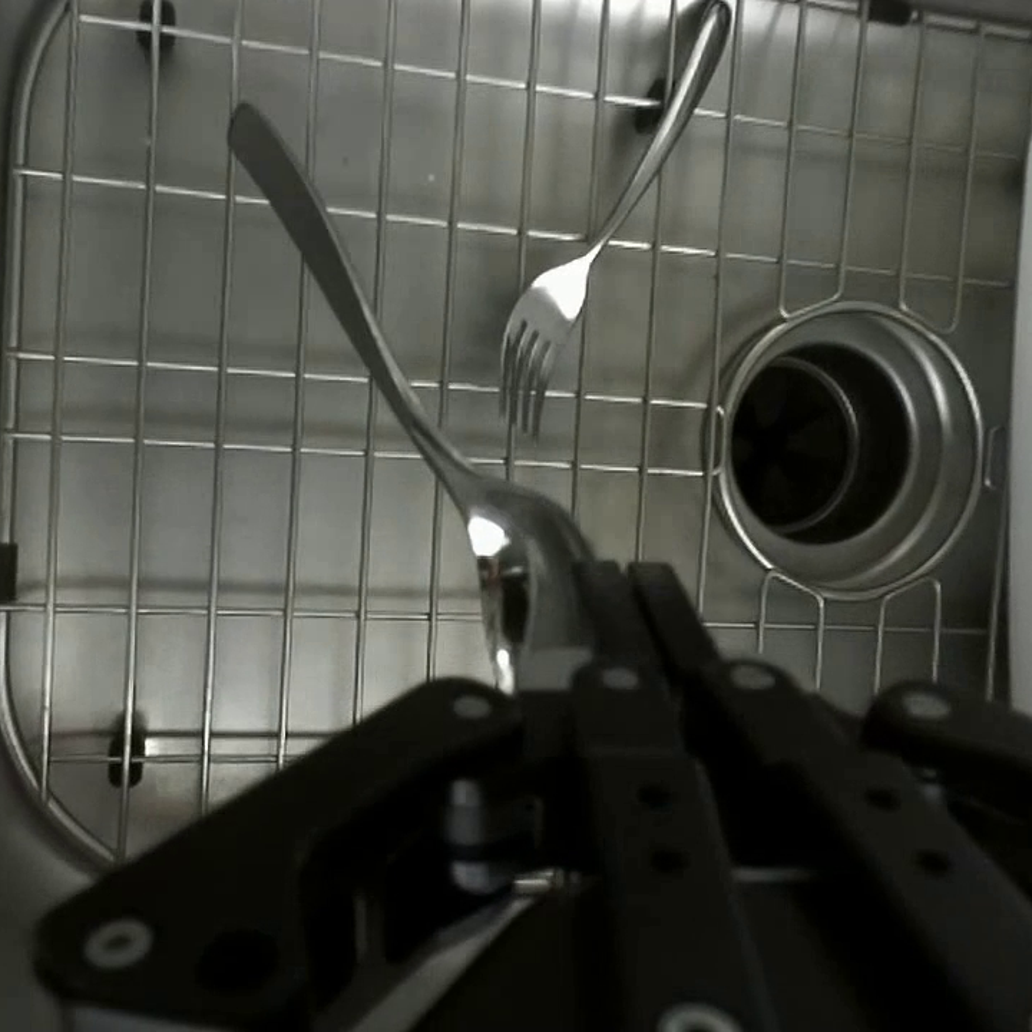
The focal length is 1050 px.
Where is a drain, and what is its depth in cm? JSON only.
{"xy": [843, 427], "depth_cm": 46.1}
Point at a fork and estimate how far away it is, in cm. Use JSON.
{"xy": [551, 306], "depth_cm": 38.1}
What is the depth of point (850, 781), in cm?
9.9
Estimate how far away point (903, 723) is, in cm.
11.7
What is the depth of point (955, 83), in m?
0.426
